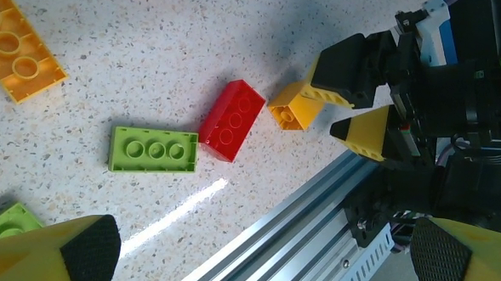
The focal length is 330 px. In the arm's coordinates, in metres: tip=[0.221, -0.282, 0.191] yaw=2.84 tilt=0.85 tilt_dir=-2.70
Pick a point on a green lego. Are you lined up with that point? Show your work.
Green lego: pixel (144, 150)
Going straight down, the gripper lands at: (102, 173)
Error right in the picture ≈ 0.025 m
Error up in the picture ≈ 0.015 m
Picture right, in the arm's axes = (cos(yaw), sin(yaw)) = (cos(2.84), sin(2.84)) = (-0.955, 0.297)
Picture up, in the arm's axes = (-sin(yaw), cos(yaw)) = (-0.297, -0.955)
Move = error right · picture right + error up · picture up = 0.025 · (-0.955, 0.297) + 0.015 · (-0.297, -0.955) = (-0.028, -0.007) m
Goal = tip + move = (0.221, -0.282) + (-0.028, -0.007) = (0.193, -0.289) m
Length of the move = √((-0.028)² + (-0.007)²) = 0.029 m
Lined up (within 0.02 m)? 0.029 ≥ 0.02, so no
